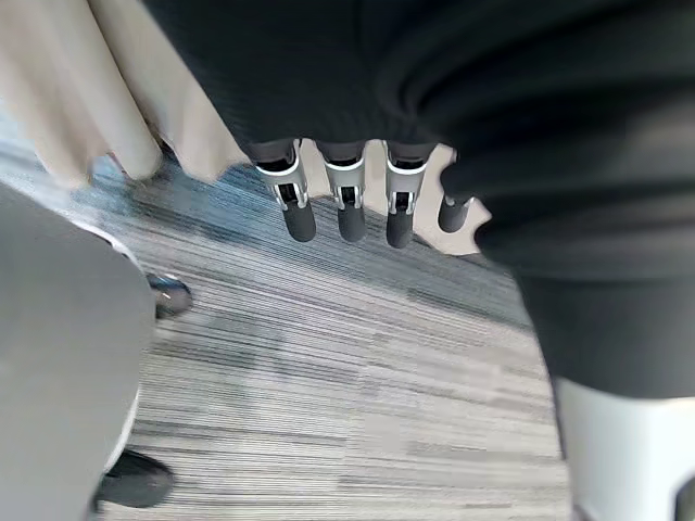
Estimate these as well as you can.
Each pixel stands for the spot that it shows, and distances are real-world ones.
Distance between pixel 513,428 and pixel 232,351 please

Around 705 millimeters.

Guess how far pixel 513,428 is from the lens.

Around 824 millimeters.

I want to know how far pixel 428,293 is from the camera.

Around 704 millimeters.

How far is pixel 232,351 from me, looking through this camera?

Around 563 millimeters.

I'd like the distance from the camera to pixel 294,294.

Around 597 millimeters.

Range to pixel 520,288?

Around 70 millimeters.

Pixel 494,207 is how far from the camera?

Around 64 millimeters.

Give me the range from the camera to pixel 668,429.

Around 57 millimeters.

